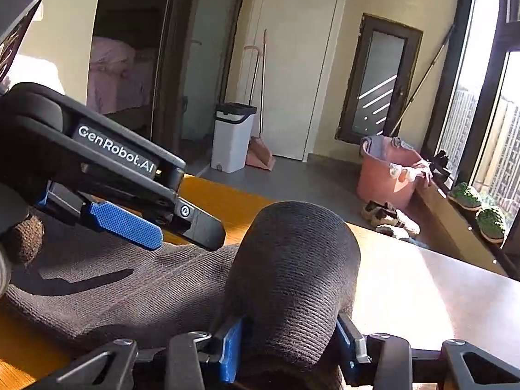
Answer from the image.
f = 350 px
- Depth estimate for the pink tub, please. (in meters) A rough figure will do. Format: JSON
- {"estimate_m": 1.9}
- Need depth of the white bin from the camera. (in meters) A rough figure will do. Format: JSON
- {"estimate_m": 1.9}
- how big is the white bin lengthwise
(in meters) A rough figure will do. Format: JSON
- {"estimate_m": 0.4}
